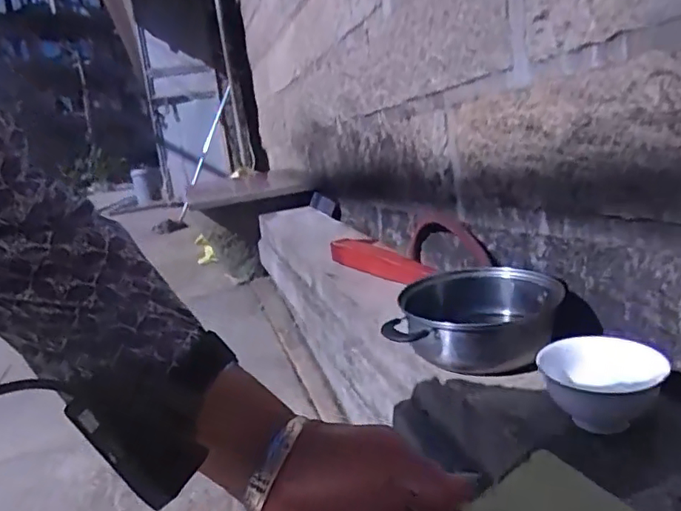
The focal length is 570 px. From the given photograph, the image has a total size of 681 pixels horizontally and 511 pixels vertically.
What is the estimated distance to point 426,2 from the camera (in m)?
1.069

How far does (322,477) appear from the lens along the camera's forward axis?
1.060 ft

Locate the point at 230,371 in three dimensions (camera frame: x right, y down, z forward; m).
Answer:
(-0.065, 0.068, 0.338)

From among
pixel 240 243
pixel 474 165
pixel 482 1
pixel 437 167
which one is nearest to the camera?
pixel 482 1

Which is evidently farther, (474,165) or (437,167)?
(437,167)

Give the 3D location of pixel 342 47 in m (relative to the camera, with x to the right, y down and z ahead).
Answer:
(0.006, -0.584, 1.611)

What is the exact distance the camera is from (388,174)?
4.949 feet

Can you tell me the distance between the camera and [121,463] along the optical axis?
0.923ft

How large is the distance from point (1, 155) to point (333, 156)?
163.3 centimetres

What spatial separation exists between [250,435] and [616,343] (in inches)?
19.00

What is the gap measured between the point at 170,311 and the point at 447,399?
1.496ft

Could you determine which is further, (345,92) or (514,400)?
(345,92)

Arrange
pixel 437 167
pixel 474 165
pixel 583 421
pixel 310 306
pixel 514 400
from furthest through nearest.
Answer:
1. pixel 310 306
2. pixel 437 167
3. pixel 474 165
4. pixel 514 400
5. pixel 583 421

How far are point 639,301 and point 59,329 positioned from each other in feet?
2.206

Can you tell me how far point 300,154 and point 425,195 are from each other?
3.507ft

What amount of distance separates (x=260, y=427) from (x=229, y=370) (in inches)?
1.49

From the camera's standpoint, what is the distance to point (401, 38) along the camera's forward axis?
47.33 inches

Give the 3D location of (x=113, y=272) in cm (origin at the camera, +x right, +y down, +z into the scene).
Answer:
(-12.7, 0.9, 32.3)

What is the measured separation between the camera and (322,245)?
56.74 inches

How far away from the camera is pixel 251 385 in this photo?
0.344 metres

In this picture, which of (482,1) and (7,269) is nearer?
(7,269)

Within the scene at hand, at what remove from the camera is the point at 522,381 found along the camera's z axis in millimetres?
723

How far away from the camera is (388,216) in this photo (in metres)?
1.544
